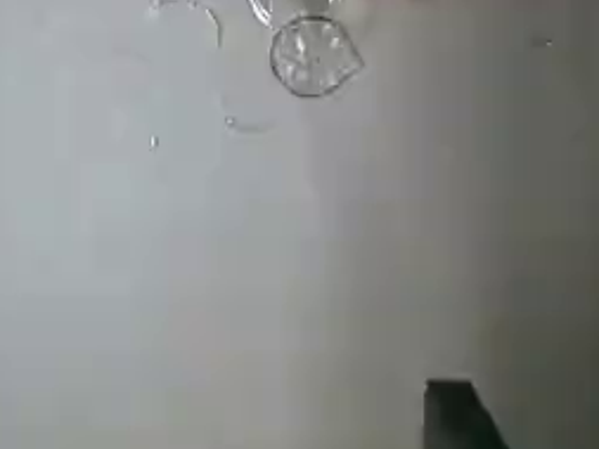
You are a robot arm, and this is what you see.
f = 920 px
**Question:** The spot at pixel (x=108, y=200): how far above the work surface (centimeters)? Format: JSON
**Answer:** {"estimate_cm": 0.0}

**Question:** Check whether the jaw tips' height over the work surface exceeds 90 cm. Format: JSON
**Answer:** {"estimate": false}

